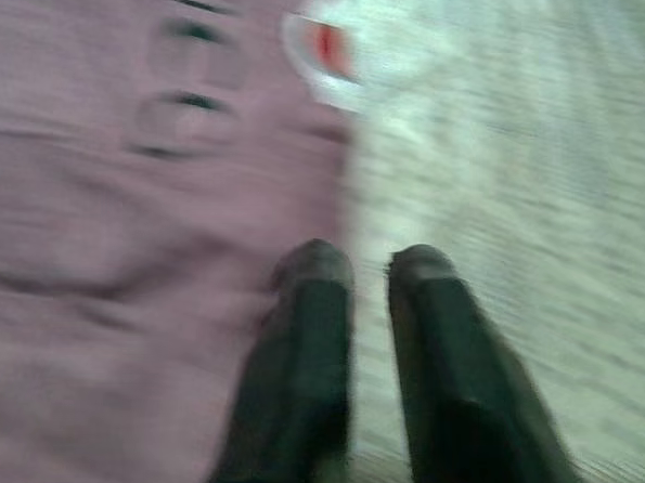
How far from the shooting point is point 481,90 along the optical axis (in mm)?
298

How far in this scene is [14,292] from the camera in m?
0.173

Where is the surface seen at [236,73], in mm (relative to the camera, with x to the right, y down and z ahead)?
(-44, -88, 230)

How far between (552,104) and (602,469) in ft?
0.750

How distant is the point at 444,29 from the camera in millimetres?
332

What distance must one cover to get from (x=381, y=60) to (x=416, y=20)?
6.4 centimetres

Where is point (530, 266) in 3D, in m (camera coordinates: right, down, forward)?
(0.107, 0.013, 0.225)

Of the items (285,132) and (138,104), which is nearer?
(138,104)

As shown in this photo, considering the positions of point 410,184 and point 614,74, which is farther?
point 614,74

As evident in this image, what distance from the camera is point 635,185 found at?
0.878 feet

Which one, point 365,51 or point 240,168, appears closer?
point 240,168

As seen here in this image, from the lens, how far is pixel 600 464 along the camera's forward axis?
0.179 m

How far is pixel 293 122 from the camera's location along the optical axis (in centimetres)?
24.6

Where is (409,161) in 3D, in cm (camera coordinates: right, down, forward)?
(5.0, -4.6, 25.4)

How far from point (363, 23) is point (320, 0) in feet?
0.192

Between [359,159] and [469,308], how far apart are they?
0.188 metres

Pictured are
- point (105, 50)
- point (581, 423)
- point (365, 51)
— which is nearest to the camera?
point (581, 423)

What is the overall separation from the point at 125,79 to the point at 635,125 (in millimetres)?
323

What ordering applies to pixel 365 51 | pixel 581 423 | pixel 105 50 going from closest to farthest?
pixel 581 423 < pixel 105 50 < pixel 365 51

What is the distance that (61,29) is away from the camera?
22.5 cm

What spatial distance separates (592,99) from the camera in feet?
1.018

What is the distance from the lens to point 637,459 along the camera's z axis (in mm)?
182

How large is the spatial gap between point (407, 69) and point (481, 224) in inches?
5.05
